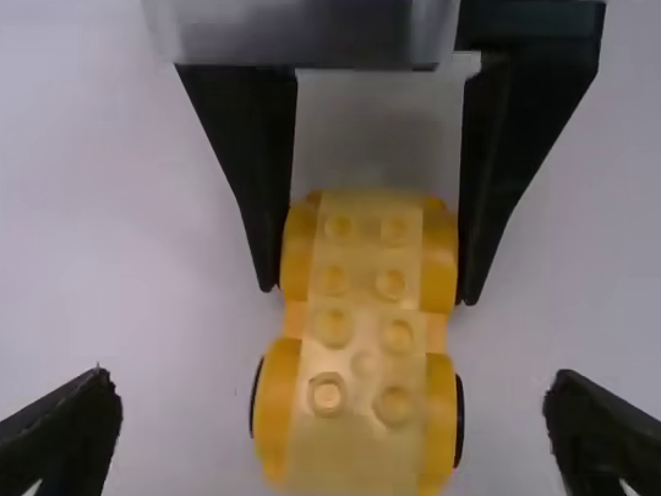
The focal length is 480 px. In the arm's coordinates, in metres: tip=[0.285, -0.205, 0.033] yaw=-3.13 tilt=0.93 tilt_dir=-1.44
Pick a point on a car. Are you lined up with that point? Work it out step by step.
Car: pixel (364, 331)
Where the gripper would land if lowered straight down: (345, 411)
Offset right in the image ≈ 0.005 m
Offset up in the image ≈ 0.021 m
Image right, in the arm's axes = (cos(yaw), sin(yaw)) = (cos(-3.13), sin(-3.13)) = (-1.000, -0.012)
Image up, in the arm's axes = (-sin(yaw), cos(yaw)) = (0.012, -1.000)
Move = offset right * image right + offset up * image up = 0.005 * (-1.000, -0.012) + 0.021 * (0.012, -1.000) = (-0.005, -0.021) m
New position = tip + move = (0.285, -0.205) + (-0.005, -0.021) = (0.280, -0.226) m
Length of the move = sqrt((-0.005)^2 + (-0.021)^2) = 0.022 m
Lined up (within 0.02 m)? 0.022 >= 0.02, so no
